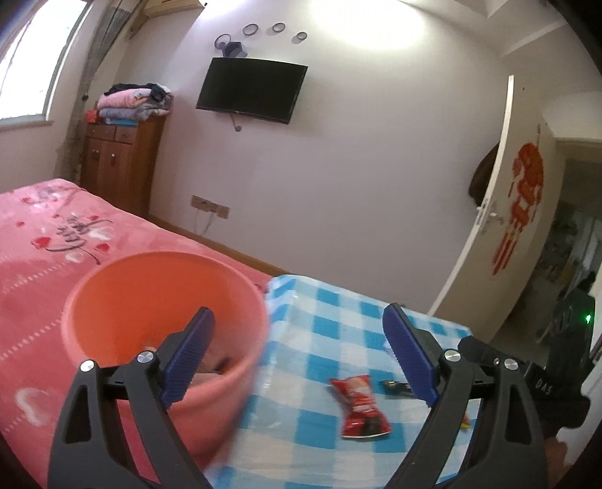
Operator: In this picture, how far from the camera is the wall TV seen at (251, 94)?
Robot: Looks like 1255 millimeters.
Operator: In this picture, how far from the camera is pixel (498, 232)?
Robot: Looks like 992 millimeters.
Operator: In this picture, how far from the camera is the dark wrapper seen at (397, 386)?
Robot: Looks like 311 millimeters.
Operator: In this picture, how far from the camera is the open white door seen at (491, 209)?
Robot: Looks like 928 millimeters.
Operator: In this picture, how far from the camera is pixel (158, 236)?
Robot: Looks like 705 millimeters.
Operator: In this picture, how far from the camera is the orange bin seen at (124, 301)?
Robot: Looks like 225 millimeters.
